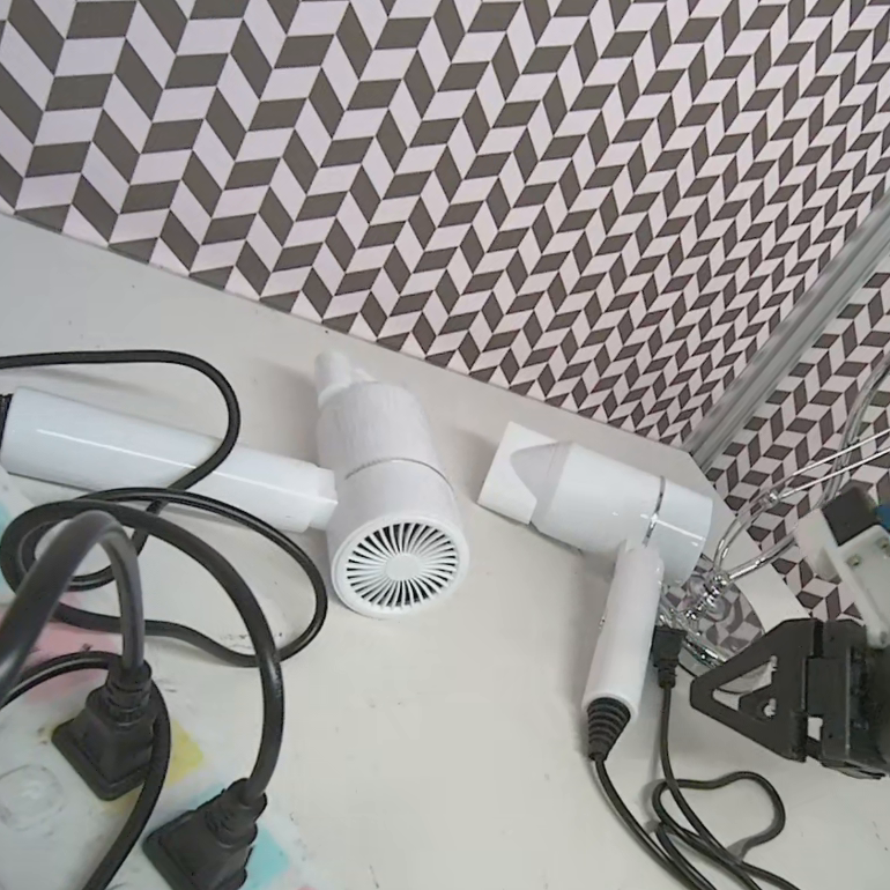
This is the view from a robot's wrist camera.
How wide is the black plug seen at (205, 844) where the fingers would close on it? 3.5 cm
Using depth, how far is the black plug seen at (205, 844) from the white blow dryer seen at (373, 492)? 18.3 cm
